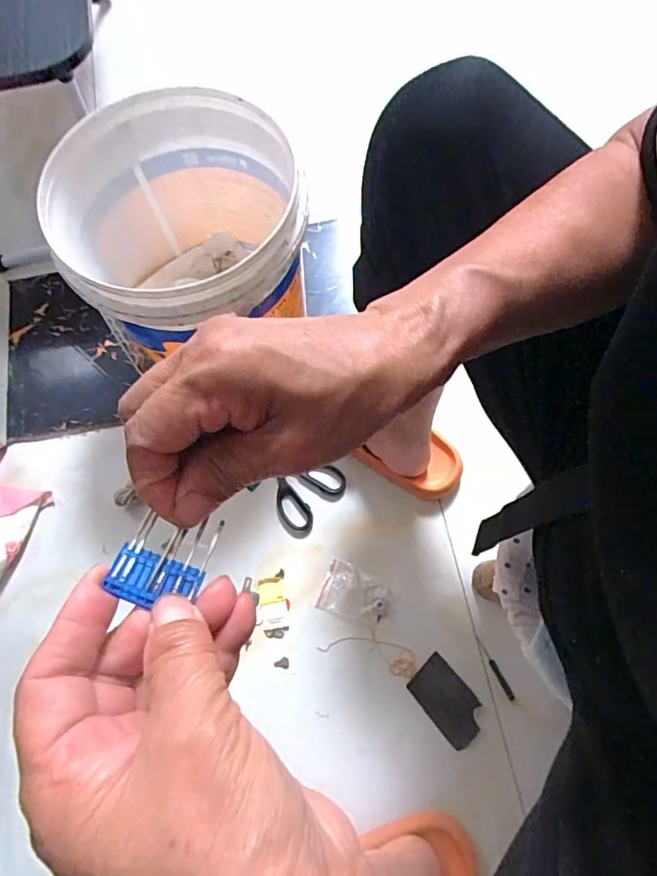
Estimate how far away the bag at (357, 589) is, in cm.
62.0
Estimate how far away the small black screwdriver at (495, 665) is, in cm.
59.1
